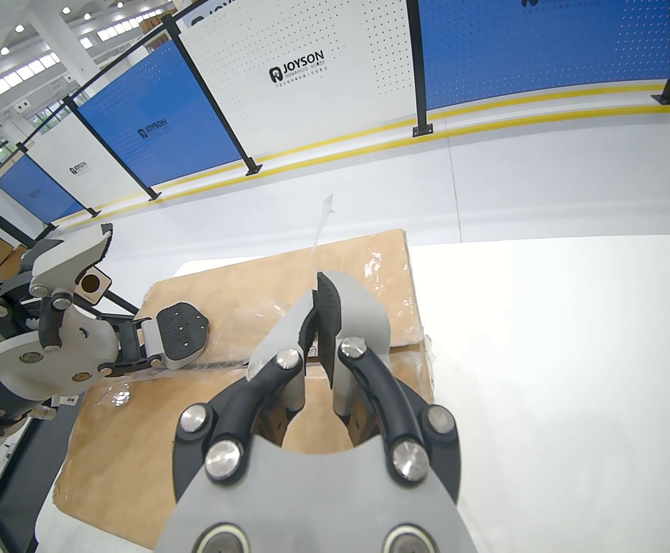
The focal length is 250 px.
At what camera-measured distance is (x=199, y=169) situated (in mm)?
2338

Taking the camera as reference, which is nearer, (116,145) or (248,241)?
(248,241)

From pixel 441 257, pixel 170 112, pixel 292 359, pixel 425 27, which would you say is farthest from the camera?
pixel 170 112

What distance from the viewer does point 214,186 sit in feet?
7.515

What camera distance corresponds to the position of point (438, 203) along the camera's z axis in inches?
51.80

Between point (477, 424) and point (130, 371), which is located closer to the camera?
point (130, 371)

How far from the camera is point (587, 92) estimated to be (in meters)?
1.377

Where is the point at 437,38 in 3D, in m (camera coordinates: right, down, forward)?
(0.642, -1.433, 1.397)

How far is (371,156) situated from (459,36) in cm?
84.0

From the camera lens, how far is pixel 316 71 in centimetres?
162.0

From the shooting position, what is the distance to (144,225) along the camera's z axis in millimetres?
2293

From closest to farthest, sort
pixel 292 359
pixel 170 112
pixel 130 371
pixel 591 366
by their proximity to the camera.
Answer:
1. pixel 292 359
2. pixel 130 371
3. pixel 591 366
4. pixel 170 112

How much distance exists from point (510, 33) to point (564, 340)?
6.295 ft

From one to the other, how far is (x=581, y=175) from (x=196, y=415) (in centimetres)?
170.3

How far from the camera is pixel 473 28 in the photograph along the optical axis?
130.5 cm

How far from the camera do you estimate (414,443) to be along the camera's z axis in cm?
6.1

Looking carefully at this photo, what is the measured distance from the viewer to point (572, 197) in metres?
1.068

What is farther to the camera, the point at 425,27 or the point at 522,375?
the point at 425,27

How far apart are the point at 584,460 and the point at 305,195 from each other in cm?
175.4

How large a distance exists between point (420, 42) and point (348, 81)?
486 millimetres

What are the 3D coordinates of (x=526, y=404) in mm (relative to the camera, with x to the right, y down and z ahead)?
(204, 130, 257)

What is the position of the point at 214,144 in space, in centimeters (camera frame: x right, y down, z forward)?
(-98.7, -113.4, 211.0)

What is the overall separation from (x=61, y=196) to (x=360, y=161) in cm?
358.7
